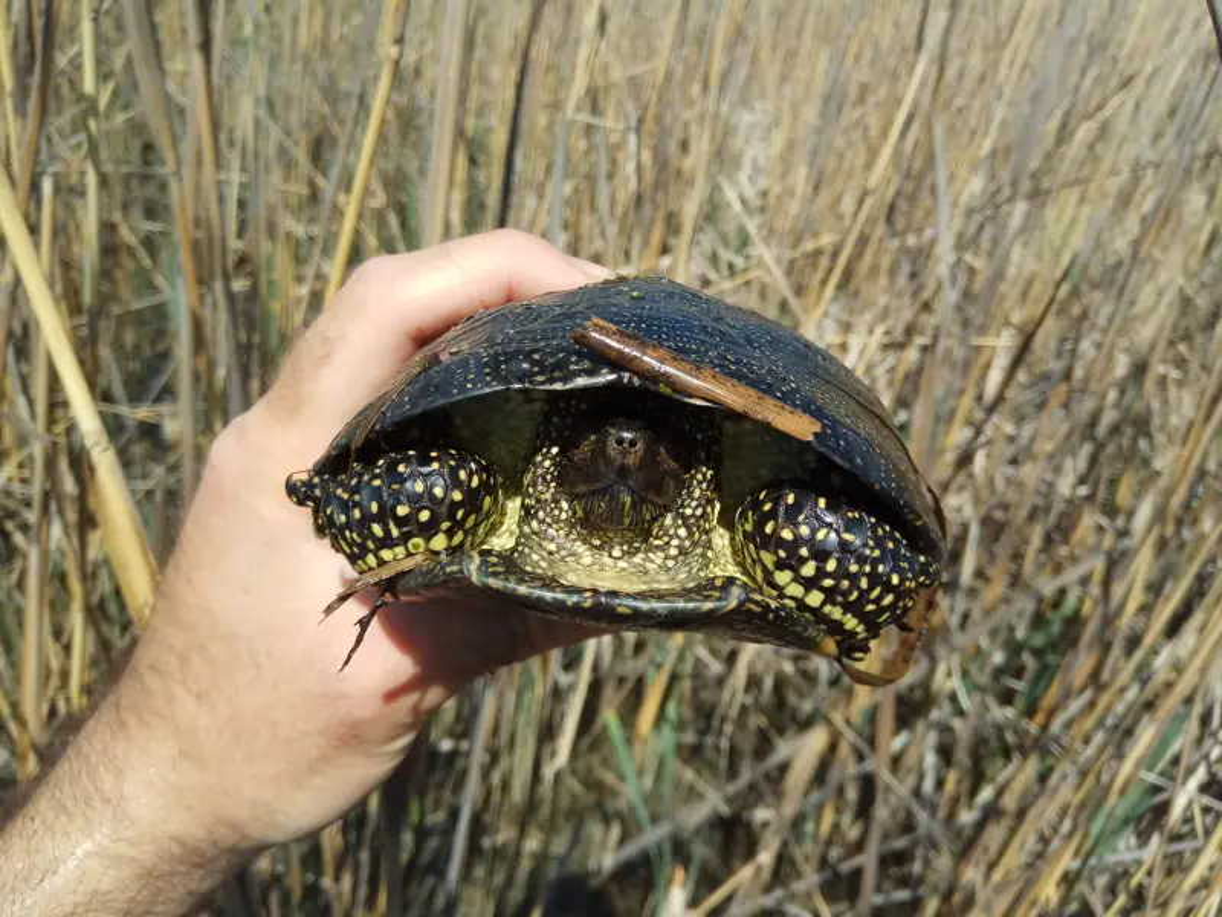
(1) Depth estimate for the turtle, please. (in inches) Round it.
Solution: 8
